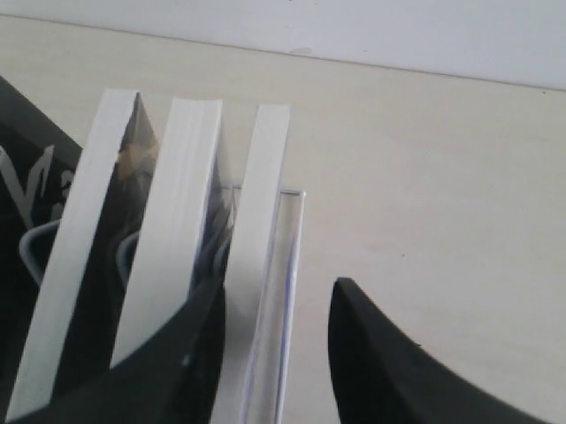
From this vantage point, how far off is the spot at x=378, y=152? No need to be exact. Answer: Around 15 inches
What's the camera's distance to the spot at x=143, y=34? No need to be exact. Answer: Around 17 inches
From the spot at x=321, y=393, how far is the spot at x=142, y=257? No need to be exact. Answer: Around 9 inches
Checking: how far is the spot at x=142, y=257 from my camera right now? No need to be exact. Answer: Around 5 inches
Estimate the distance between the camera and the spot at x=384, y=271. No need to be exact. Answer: Around 13 inches
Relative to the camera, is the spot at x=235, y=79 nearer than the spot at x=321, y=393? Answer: No
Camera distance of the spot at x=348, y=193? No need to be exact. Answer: Around 14 inches
